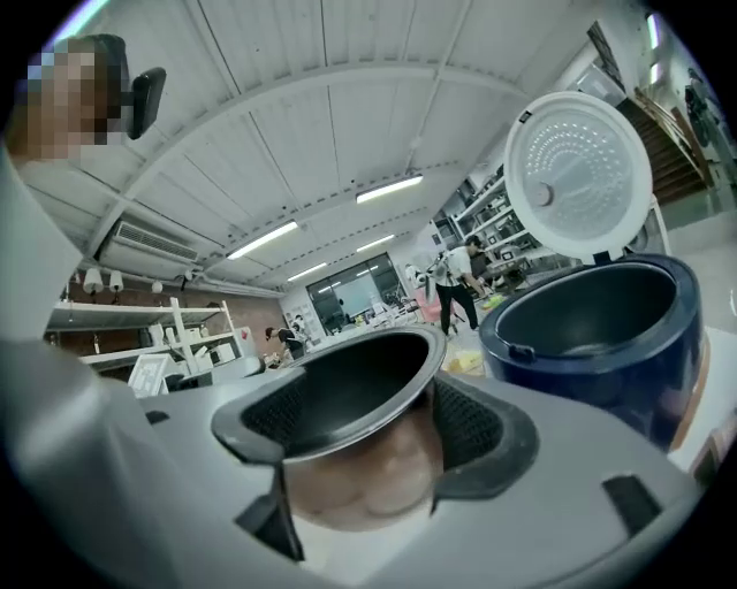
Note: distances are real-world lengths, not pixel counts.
Distance (the spot at pixel [445, 166], the spot at pixel [397, 147])	5 feet
the spot at pixel [402, 183] depth estimate	8 feet
the spot at pixel [283, 260]-the spot at pixel [445, 166] closer to camera	the spot at pixel [445, 166]
